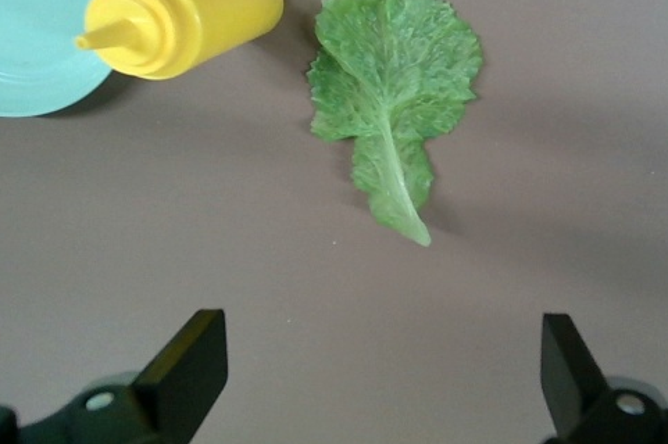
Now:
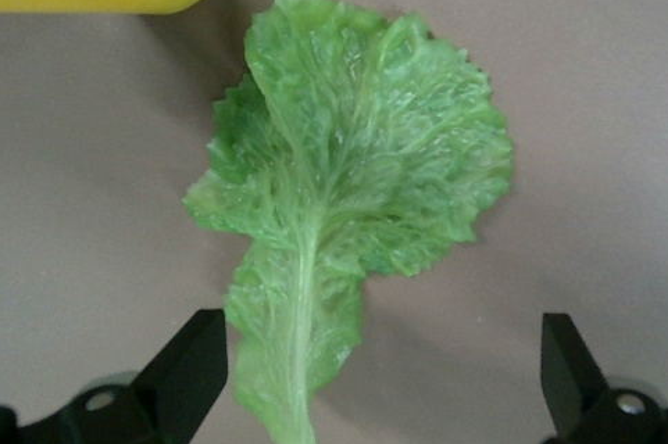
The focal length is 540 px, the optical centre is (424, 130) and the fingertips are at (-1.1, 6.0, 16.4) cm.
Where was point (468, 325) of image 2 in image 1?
[492, 150]
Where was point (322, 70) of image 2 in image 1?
[359, 33]
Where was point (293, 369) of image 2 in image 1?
[403, 195]
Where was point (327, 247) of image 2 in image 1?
[396, 129]
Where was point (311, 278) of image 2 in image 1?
[394, 147]
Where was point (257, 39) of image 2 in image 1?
[321, 28]
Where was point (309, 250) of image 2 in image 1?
[387, 131]
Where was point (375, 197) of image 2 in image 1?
[412, 90]
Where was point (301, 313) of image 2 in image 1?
[396, 166]
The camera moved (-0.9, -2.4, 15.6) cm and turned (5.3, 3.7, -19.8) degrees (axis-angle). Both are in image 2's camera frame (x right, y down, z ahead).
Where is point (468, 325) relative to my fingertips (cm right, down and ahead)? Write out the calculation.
Same point in image 1: (492, 150)
Lens distortion: small
Without the rotation = (492, 150) rotated by (-5.3, -3.7, 19.8) degrees = (439, 215)
Shift in y = 215 − 325 = -110 px
Pixels from centre = 215 − 130 = 85 px
Depth = (focal length × move down − pixels from centre × move ahead) ÷ shift = (540 × (-2.4) − 85 × 15.6) ÷ (-110) = (-1296 − 1326) ÷ (-110) = -2622 ÷ (-110) = 23.8 cm
Right of the camera = (x − centre x) × depth ÷ focal length = (468 − 424) × 23.8 ÷ 540 = 1.9 cm
Down from the camera = (y − centre y) × depth ÷ focal length = (325 − 130) × 23.8 ÷ 540 = 8.6 cm
Offset = (right, down, depth) − fingertips = (1.9, 8.6, 23.8) − (-1.1, 6.0, 16.4) = (3.0, 2.6, 7.4) cm
Between the fingers? no
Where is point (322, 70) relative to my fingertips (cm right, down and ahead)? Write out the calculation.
Same point in image 1: (359, 33)
Lens distortion: small
Without the rotation = (359, 33) rotated by (-5.3, -3.7, 19.8) degrees = (353, 60)
Shift in x = 353 − 322 = 31 px
Pixels from centre = 353 − 424 = -71 px
Depth = (focal length × move right − pixels from centre × move ahead) ÷ shift = (540 × (-0.9) − (-71) × 15.6) ÷ 31 = (-486 − (-1107.6)) ÷ 31 = 621.6 ÷ 31 = 20.1 cm
Right of the camera = (x − centre x) × depth ÷ focal length = (322 − 424) × 20.1 ÷ 540 = -3.8 cm
Down from the camera = (y − centre y) × depth ÷ focal length = (70 − 130) × 20.1 ÷ 540 = -2.2 cm
Offset = (right, down, depth) − fingertips = (-3.8, -2.2, 20.1) − (-1.1, 6.0, 16.4) = (-2.7, -8.2, 3.7) cm
Between the fingers? no
